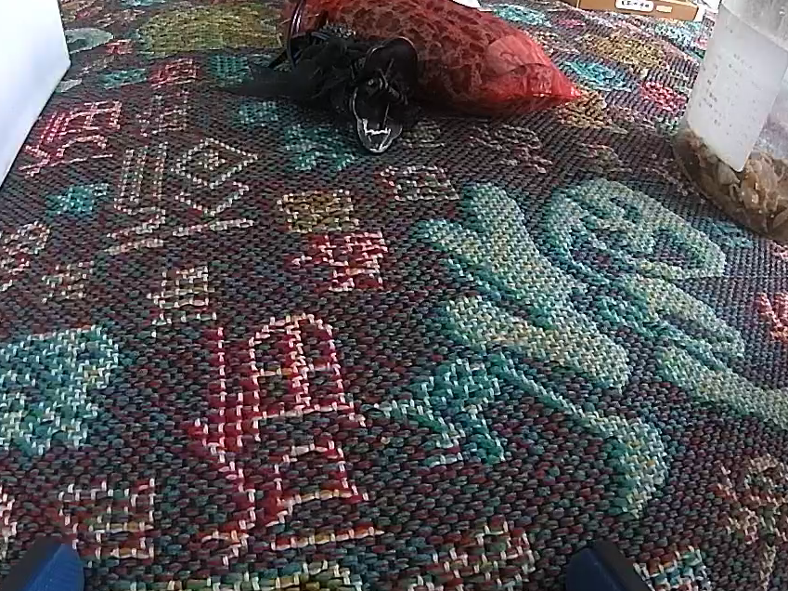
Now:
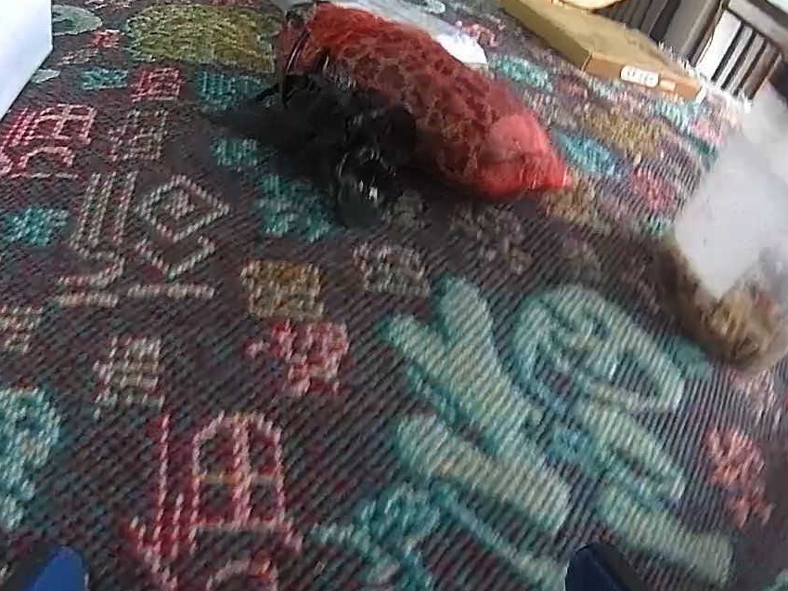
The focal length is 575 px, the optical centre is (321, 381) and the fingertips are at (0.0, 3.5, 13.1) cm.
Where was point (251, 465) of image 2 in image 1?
[306, 357]
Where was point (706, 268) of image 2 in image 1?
[722, 146]
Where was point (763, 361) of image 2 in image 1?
out of view
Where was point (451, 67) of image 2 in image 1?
[442, 4]
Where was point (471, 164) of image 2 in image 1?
[474, 81]
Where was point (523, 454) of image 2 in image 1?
[574, 323]
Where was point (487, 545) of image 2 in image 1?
[553, 406]
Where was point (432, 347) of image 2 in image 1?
[468, 240]
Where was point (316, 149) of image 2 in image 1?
[327, 88]
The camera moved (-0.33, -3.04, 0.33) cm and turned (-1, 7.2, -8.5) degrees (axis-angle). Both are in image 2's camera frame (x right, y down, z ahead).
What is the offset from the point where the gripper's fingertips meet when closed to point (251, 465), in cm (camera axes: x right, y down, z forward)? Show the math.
Match in image 1: (306, 357)
Lens distortion: small
Without the rotation = (306, 357) rotated by (1, -7.2, 8.5) degrees = (238, 339)
Parallax in y = 339 - 465 = -126 px
Pixels from centre = 339 - 381 = -42 px
Depth = (focal length × move down - pixels from centre × move ahead) / parallax = (575 × (-3.04) - (-42) × 0.33) / (-126) = (-1748 - (-13.86)) / (-126) = -1734.14 / (-126) = 13.8 cm
Right of the camera = (x - centre x) × depth / focal length = (251 - 321) × 13.8 / 575 = -1.7 cm
Down from the camera = (y - centre y) × depth / focal length = (465 - 381) × 13.8 / 575 = 2.0 cm
Offset = (right, down, depth) - fingertips = (-1.7, 2.0, 13.8) - (0.0, 3.5, 13.1) = (-1.7, -1.5, 0.7) cm
Would the fingertips close on that exact spot? maybe
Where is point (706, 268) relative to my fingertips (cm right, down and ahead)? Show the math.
Match in image 1: (722, 146)
Lens distortion: too large to triangulate
Depth ≈ 19.2 cm
Right of the camera ≈ 15.7 cm
Down from the camera ≈ -4.6 cm
Offset = (right, down, depth) - fingertips = (15.7, -4.6, 19.2) - (0.0, 3.5, 13.1) = (15.7, -8.1, 6.1) cm
Would the fingertips close on that exact spot? no
